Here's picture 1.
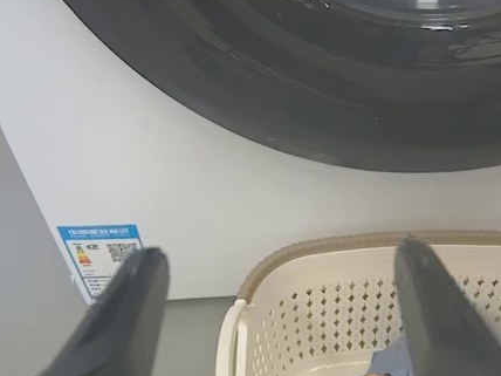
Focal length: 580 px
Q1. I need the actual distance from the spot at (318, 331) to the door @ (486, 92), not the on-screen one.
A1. 10.1 inches

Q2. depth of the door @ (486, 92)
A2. 13.2 inches

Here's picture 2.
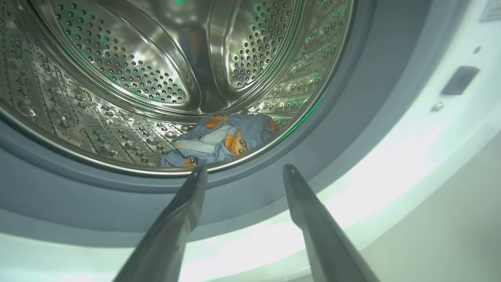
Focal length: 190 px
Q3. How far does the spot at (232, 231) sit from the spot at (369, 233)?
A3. 5.6 inches

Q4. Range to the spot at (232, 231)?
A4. 6.5 inches

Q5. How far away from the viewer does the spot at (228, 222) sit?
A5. 6.7 inches

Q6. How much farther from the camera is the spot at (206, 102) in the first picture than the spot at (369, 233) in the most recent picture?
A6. 6.0 inches

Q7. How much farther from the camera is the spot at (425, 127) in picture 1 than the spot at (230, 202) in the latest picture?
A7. 6.2 inches

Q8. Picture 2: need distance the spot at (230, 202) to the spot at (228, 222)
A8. 0.9 inches

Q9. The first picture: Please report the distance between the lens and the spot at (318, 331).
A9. 19.6 inches

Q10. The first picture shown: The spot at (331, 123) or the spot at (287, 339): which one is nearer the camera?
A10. the spot at (331, 123)

